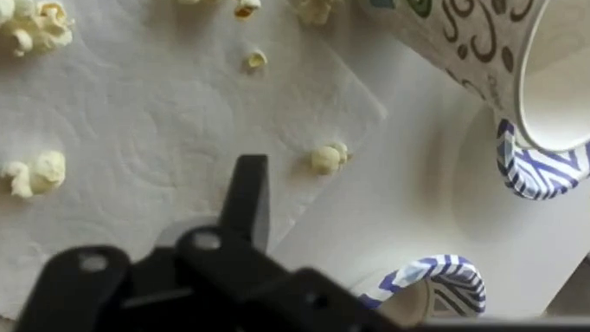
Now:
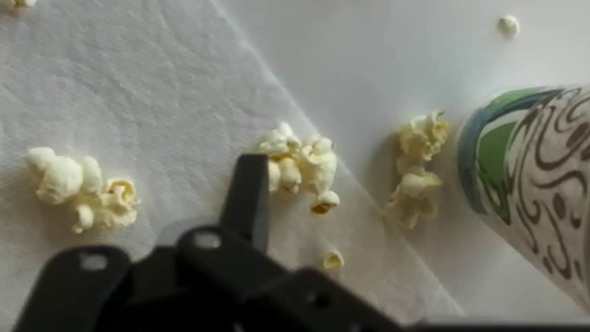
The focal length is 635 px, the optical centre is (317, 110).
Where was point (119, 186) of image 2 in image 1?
[51, 8]
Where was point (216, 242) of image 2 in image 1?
on the gripper
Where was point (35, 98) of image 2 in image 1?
out of view
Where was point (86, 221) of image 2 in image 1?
[26, 44]
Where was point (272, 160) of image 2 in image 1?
out of view
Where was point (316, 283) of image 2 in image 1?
on the gripper
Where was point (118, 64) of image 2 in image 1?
out of view
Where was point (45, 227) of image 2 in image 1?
out of view
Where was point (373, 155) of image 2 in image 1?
out of view
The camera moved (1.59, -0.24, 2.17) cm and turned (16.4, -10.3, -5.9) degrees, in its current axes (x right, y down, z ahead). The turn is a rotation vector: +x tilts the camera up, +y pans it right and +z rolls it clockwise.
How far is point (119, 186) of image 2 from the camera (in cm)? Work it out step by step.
In image 1: (51, 8)
Lens distortion: small
Without the rotation = (51, 8) rotated by (-16.4, 10.3, 5.9) degrees = (181, 172)
Disparity in x = 181 - 119 = 62 px
Pixels from centre = 181 - 317 = -136 px
Depth = (focal length * move right - pixels from centre * move ahead) / disparity = (635 * 1.59 - (-136) * 2.17) / 62 = (1009.65 - (-295.12)) / 62 = 1304.77 / 62 = 21.0 cm
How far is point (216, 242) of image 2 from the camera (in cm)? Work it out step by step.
In image 1: it moves with the camera, so can't triangulate
Estimated depth ≈ 11.4 cm
